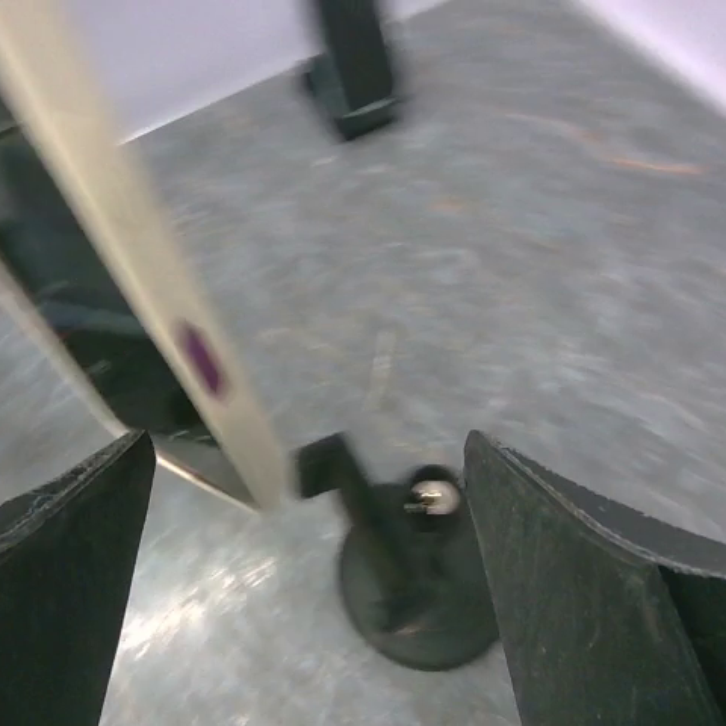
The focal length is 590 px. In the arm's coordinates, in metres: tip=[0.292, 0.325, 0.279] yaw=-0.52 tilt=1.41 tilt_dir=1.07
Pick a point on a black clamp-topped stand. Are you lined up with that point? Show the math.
Black clamp-topped stand: at (415, 590)
Where the gripper would land, going straight down: (368, 606)
Gap right in the picture ≈ 0.026 m
Gap up in the picture ≈ -0.023 m (measured in the arm's xy plane; from this camera angle, the point appears above the landing spot)
Picture right, in the arm's axes = (cos(yaw), sin(yaw)) = (cos(-0.52), sin(-0.52)) = (0.868, -0.497)
Picture up, in the arm's axes = (-sin(yaw), cos(yaw)) = (0.497, 0.868)
Move = gap right × picture right + gap up × picture up = 0.026 × (0.868, -0.497) + (-0.023) × (0.497, 0.868) = (0.011, -0.033) m
Target = tip + move = (0.292, 0.325) + (0.011, -0.033) = (0.303, 0.292) m
Length of the move = √(0.011² + (-0.033)²) = 0.035 m
Lined up (within 0.02 m)? 0.035 ≥ 0.02, so no
